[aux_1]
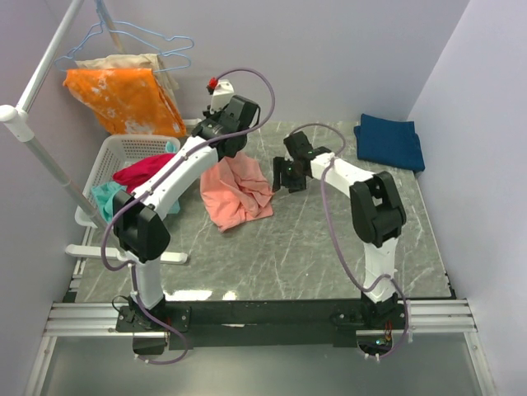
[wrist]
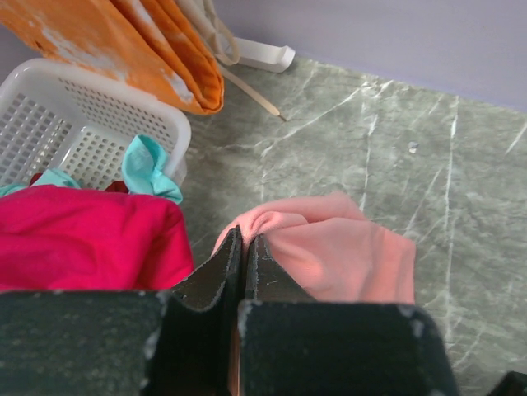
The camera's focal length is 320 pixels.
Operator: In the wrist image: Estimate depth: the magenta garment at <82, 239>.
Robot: About 10.3 in
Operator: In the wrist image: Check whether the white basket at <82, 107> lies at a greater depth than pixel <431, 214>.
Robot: Yes
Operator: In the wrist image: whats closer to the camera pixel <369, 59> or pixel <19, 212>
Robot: Pixel <19, 212>
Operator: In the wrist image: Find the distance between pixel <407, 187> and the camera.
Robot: About 15.6 in
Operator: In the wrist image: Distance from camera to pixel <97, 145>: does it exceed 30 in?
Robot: No
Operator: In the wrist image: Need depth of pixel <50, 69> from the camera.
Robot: About 15.5 in
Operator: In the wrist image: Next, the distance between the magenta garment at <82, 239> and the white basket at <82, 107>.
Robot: About 10.4 in
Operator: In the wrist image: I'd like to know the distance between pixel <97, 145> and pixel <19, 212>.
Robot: About 8.6 in
